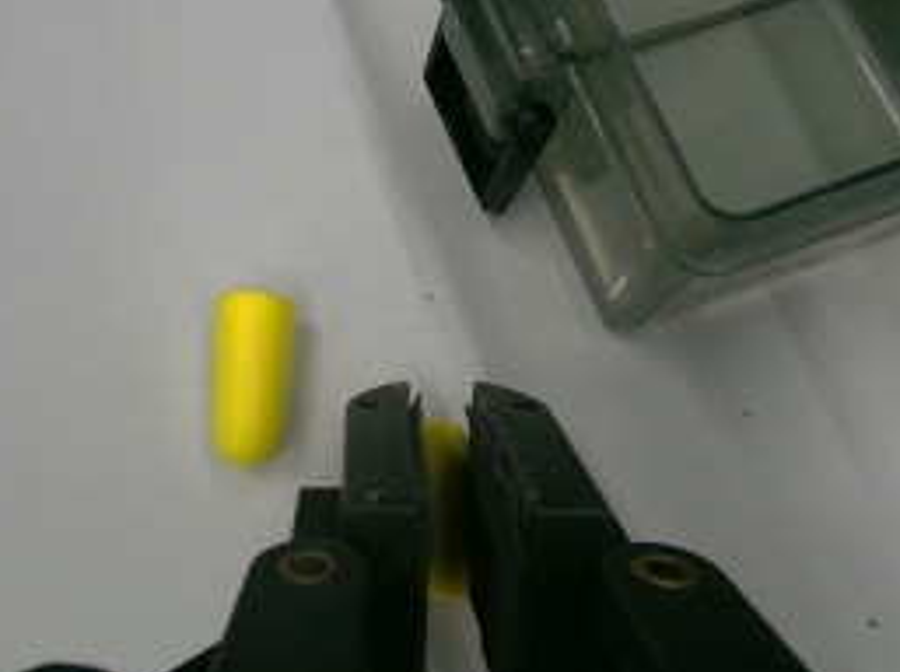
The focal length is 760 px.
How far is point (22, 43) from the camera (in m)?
0.134
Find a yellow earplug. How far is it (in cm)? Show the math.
Position in the image: (253, 313)
Edge pixels: (253, 292), (253, 463)
Apparent size = 463 − 292 = 171 px
Physical size ≈ 2.5 cm
Distance from the camera = focal length × physical size / apparent size = 760 × 2.5 / 171 = 11.1 cm
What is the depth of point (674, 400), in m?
0.117
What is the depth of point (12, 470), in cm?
11.6
